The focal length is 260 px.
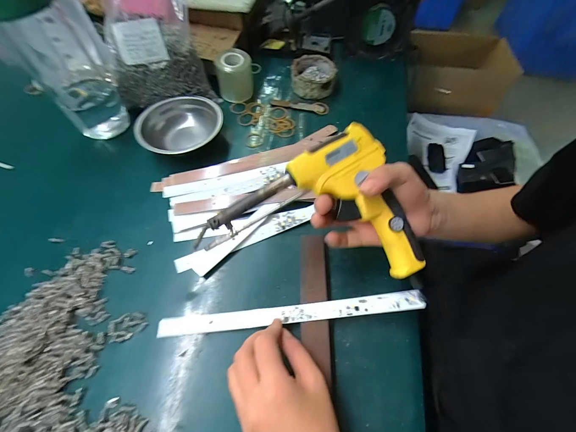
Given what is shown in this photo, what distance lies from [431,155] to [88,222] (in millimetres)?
933

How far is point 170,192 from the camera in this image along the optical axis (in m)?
0.363

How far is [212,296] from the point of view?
30.3cm

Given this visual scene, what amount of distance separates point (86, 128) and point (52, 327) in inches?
12.45

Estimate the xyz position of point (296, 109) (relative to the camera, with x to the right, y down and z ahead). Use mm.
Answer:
(15, -194, 472)

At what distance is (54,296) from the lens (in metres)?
0.294

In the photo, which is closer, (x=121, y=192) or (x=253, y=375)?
(x=253, y=375)

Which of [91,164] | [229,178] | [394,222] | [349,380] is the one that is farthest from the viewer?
[91,164]

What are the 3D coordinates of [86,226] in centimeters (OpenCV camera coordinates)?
(-28.5, 1.5, 36.6)

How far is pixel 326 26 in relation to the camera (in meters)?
0.541

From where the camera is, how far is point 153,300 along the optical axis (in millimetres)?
304

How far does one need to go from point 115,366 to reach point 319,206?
0.889 ft

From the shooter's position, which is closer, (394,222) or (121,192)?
(394,222)

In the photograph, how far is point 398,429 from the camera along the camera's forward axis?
24.0cm

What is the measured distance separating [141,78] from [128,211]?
0.718ft

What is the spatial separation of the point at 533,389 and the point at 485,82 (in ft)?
4.377

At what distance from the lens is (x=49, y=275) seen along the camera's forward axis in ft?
1.035

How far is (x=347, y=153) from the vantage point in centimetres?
23.8

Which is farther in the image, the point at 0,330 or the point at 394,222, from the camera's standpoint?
the point at 0,330

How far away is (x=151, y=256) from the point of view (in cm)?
33.1

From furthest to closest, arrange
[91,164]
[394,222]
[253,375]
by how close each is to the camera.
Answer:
[91,164]
[394,222]
[253,375]

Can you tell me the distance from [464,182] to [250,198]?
2.487 feet

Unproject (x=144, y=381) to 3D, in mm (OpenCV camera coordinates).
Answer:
(-147, 170, 265)
